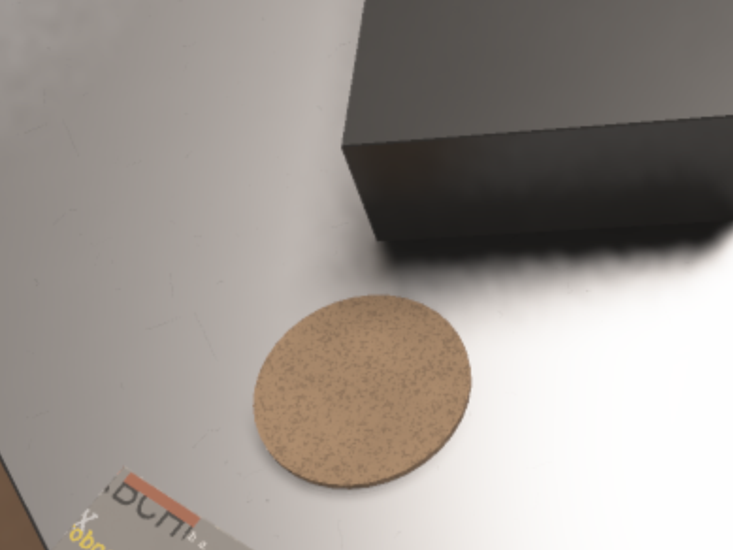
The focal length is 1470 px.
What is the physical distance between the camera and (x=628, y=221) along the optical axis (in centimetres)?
69.7

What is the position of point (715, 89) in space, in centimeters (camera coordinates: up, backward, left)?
(8.1, -64.3, -15.2)

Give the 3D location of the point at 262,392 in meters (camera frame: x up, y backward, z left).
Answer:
(-0.055, -0.689, 0.049)

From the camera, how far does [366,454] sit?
25.80 inches

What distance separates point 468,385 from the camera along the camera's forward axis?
26.16 inches

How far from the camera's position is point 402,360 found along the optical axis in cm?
68.1

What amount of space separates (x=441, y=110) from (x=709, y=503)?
0.698ft

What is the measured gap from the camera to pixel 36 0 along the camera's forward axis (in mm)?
914

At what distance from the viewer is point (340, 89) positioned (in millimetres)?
803

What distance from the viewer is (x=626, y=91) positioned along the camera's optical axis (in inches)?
25.76

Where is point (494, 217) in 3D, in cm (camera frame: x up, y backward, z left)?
(2.8, -70.6, -6.2)

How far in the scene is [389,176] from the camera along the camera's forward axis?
690mm

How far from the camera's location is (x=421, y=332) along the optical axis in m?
0.688
